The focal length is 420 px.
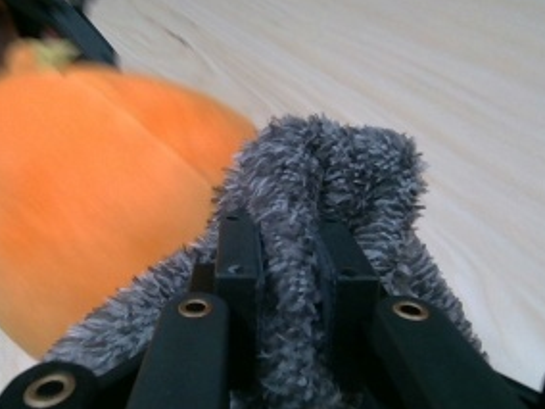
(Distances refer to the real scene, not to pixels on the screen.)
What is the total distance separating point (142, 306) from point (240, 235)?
25 millimetres

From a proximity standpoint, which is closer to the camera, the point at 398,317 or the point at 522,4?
the point at 398,317

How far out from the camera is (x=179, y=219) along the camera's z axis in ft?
0.352

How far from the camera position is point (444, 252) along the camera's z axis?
0.202 m

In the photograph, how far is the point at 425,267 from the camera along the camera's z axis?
10.2 cm

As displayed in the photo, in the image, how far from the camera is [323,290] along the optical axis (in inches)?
3.14

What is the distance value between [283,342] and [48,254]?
0.246 ft

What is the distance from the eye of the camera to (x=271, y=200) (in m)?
0.093

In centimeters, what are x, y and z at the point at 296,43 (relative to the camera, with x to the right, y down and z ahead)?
(1.9, -13.6, 35.7)

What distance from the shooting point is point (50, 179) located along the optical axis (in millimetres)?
115

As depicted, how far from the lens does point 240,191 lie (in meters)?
0.100

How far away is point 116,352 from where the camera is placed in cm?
7.8

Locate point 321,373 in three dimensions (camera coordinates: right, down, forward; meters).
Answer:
(0.009, 0.031, 0.077)

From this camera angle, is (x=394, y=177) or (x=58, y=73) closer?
(x=394, y=177)

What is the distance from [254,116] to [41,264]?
0.199m

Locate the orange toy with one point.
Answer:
(77, 183)

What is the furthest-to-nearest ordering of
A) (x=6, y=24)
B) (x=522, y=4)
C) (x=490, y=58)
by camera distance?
(x=522, y=4)
(x=490, y=58)
(x=6, y=24)

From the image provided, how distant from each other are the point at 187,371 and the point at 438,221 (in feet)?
0.611
